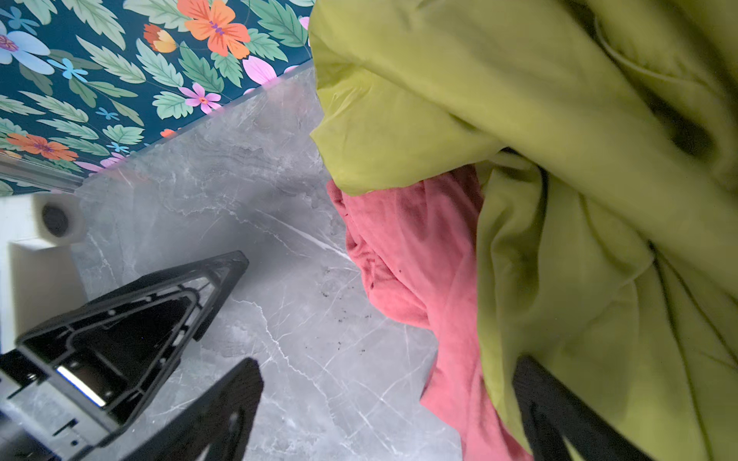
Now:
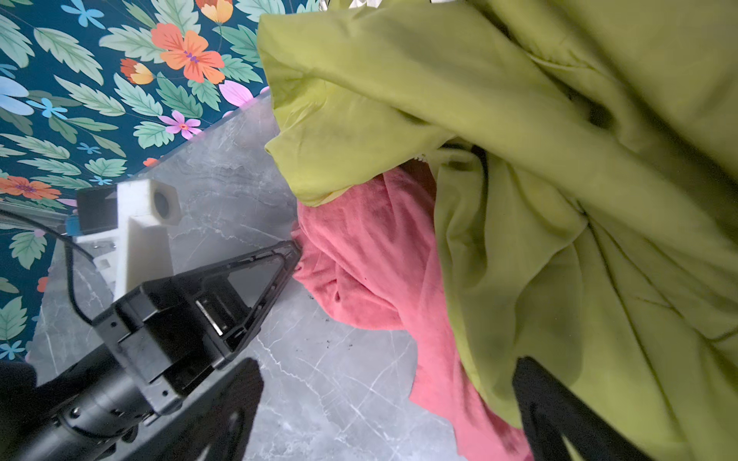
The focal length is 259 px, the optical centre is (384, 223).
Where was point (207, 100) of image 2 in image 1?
[229, 75]
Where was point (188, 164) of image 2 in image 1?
[205, 139]
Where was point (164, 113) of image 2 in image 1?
[184, 85]
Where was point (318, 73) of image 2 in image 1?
[371, 66]
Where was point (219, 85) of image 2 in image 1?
[243, 61]
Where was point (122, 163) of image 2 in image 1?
[140, 131]
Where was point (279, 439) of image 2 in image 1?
[282, 435]
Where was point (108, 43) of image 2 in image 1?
[132, 6]
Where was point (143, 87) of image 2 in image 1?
[165, 55]
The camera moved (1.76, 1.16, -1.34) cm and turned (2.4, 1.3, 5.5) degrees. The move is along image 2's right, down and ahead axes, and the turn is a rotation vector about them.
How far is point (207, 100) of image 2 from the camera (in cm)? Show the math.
Same point in image 1: (229, 75)
Lens distortion: small, but non-square pixels can throw off triangulation
Depth ~ 41.1 cm
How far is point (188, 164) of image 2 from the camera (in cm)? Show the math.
Same point in image 1: (205, 139)
Lens distortion: small
Corrected for the turn = (205, 139) rotated by (-2.4, -1.3, -5.5) degrees = (191, 167)
Parallax in x = 191 - 188 = 3 px, too small to triangulate
Depth ~ 41.9 cm
